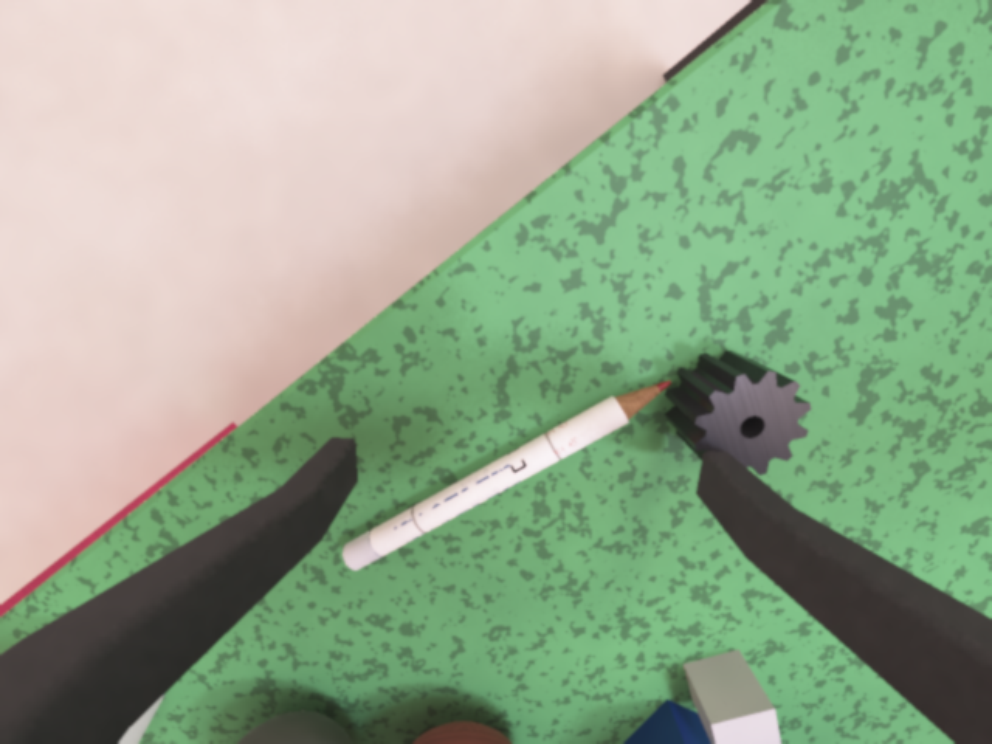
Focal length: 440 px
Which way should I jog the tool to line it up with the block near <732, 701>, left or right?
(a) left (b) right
b
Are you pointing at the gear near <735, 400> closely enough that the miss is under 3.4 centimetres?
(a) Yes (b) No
b
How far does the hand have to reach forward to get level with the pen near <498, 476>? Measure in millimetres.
11 millimetres
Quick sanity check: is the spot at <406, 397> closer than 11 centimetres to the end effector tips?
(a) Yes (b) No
a
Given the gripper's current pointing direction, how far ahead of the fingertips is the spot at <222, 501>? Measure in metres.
0.016 metres
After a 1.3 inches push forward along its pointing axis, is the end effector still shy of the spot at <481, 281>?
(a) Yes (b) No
b
